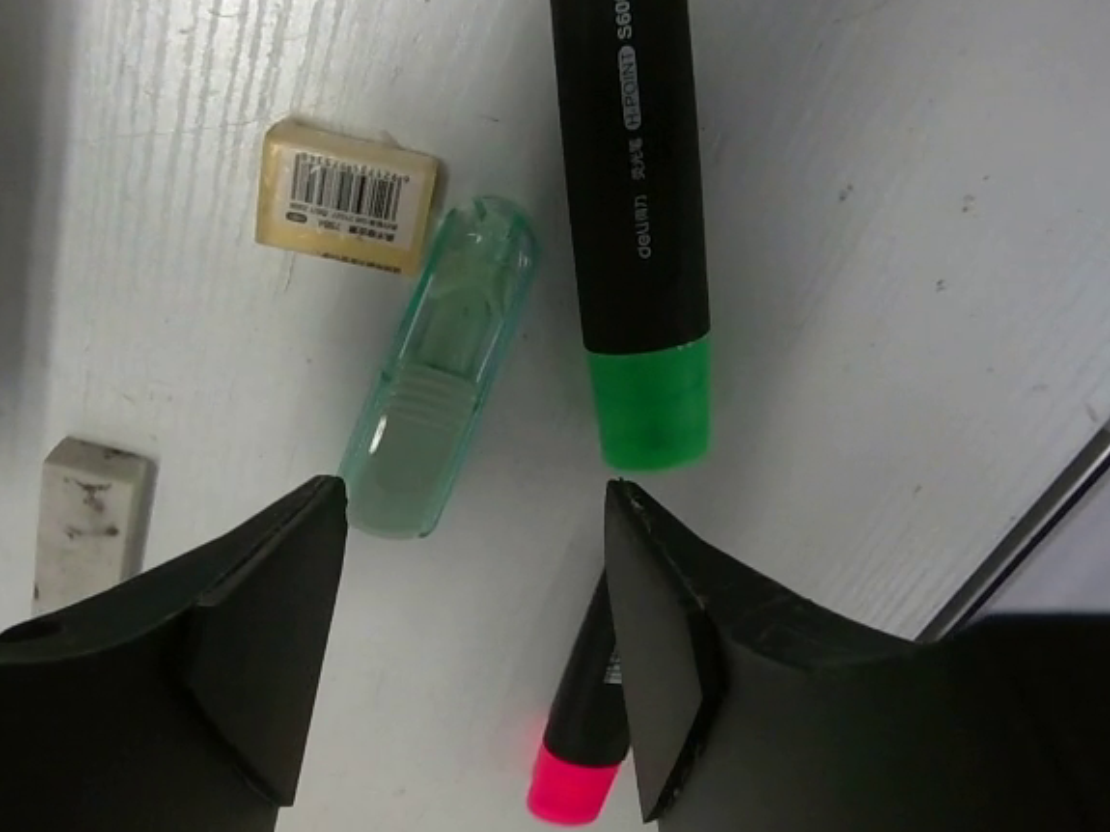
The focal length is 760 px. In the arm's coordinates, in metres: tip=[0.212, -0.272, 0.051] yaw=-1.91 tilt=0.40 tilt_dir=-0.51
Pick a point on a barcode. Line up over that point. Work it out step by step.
Barcode: pixel (331, 184)
Going straight down, the gripper lands at: (468, 432)
Error right in the picture ~ -0.025 m
Error up in the picture ~ 0.056 m
Picture right, in the arm's axes = (cos(yaw), sin(yaw)) = (cos(-1.91), sin(-1.91)) = (-0.333, -0.943)
Picture up, in the arm's axes = (-sin(yaw), cos(yaw)) = (0.943, -0.333)
Move = error right * picture right + error up * picture up = -0.025 * (-0.333, -0.943) + 0.056 * (0.943, -0.333) = (0.061, 0.005) m
Target = tip + move = (0.212, -0.272) + (0.061, 0.005) = (0.273, -0.267) m
Distance to move = sqrt(0.061**2 + 0.005**2) = 0.061 m
Lined up before the move (within 0.02 m)? 0.061 >= 0.02, so no
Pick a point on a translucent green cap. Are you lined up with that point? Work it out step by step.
Translucent green cap: pixel (653, 396)
Going straight down, the gripper lands at: (468, 432)
Error right in the picture ~ 0.040 m
Error up in the picture ~ 0.010 m
Picture right, in the arm's axes = (cos(yaw), sin(yaw)) = (cos(-1.91), sin(-1.91)) = (-0.333, -0.943)
Picture up, in the arm's axes = (-sin(yaw), cos(yaw)) = (0.943, -0.333)
Move = error right * picture right + error up * picture up = 0.040 * (-0.333, -0.943) + 0.010 * (0.943, -0.333) = (-0.004, -0.041) m
Target = tip + move = (0.212, -0.272) + (-0.004, -0.041) = (0.208, -0.313) m
Distance to move = sqrt((-0.004)**2 + (-0.041)**2) = 0.041 m
Lined up (within 0.02 m)? 0.041 >= 0.02, so no
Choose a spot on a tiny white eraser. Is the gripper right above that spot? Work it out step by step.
Tiny white eraser: pixel (95, 487)
Going straight down, the gripper lands at: (468, 432)
Error right in the picture ~ -0.088 m
Error up in the picture ~ -0.013 m
Picture right, in the arm's axes = (cos(yaw), sin(yaw)) = (cos(-1.91), sin(-1.91)) = (-0.333, -0.943)
Picture up, in the arm's axes = (-sin(yaw), cos(yaw)) = (0.943, -0.333)
Move = error right * picture right + error up * picture up = -0.088 * (-0.333, -0.943) + (-0.013) * (0.943, -0.333) = (0.017, 0.087) m
Target = tip + move = (0.212, -0.272) + (0.017, 0.087) = (0.229, -0.185) m
Distance to move = sqrt(0.017**2 + 0.087**2) = 0.089 m
Lined up (within 0.02 m)? 0.089 >= 0.02, so no
